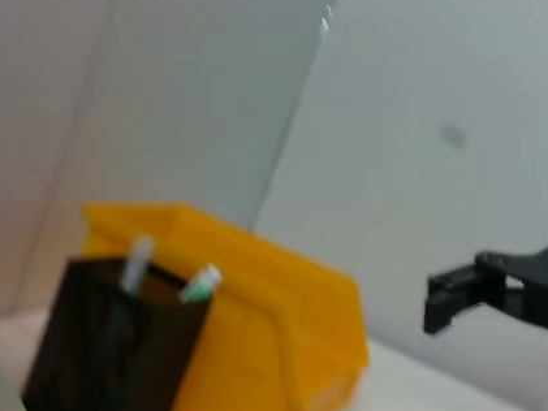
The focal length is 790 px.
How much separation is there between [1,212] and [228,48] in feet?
1.003

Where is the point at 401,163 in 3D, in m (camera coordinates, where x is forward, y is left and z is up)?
(0.955, -0.153, 0.051)

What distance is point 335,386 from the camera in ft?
1.950

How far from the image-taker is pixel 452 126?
0.931 metres

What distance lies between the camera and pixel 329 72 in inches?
38.85

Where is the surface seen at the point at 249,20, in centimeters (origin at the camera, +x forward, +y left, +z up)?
(81.7, 2.6, 19.3)

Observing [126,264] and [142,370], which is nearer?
[142,370]

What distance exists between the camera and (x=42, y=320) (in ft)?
2.188

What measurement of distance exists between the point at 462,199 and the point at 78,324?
568mm

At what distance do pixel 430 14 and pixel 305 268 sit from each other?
42.6cm

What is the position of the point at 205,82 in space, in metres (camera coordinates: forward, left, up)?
(0.784, 0.069, 0.123)

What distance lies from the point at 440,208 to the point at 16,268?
19.88 inches

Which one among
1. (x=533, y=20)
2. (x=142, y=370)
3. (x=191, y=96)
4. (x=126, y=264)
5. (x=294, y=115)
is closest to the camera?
(x=142, y=370)

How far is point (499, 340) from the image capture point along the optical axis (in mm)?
920

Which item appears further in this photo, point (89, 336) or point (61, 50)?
point (61, 50)

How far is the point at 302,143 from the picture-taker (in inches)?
39.46

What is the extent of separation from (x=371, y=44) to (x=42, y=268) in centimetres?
50.0

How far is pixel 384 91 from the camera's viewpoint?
3.153 ft

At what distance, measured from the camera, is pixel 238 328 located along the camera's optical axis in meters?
0.543

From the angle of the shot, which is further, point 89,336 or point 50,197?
point 50,197

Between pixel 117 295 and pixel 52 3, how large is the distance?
23.0 centimetres

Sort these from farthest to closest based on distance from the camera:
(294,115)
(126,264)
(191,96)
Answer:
(294,115) > (191,96) > (126,264)

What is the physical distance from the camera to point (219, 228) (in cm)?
69.5
